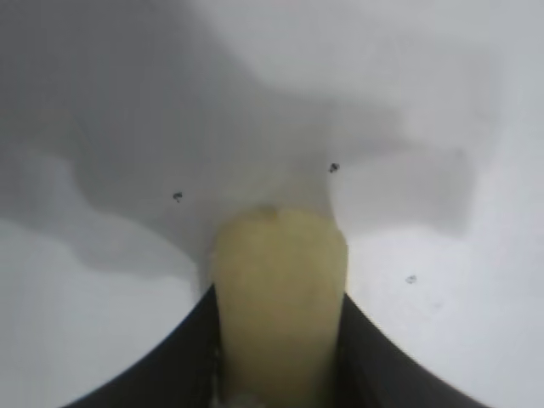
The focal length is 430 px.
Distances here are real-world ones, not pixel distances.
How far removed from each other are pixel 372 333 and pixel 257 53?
0.081 meters

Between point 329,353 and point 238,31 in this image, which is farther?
point 238,31

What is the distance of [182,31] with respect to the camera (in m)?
0.123

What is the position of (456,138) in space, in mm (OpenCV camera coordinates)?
(53, -16, 128)

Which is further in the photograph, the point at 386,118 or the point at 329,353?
the point at 386,118

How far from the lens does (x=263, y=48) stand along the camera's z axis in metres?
0.124

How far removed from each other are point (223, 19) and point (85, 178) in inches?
2.50

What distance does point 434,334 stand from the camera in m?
0.144

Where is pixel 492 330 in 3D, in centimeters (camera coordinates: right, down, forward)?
(7.1, 4.4, 14.3)

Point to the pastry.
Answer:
(278, 297)

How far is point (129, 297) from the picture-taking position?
14.5 cm

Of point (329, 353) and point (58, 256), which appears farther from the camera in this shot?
point (58, 256)

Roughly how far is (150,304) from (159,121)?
61mm

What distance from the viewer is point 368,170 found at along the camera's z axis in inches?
5.13

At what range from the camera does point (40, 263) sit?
0.146 meters

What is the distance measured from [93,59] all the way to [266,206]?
0.065 meters

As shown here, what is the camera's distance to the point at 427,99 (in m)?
0.125

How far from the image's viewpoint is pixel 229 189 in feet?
0.437
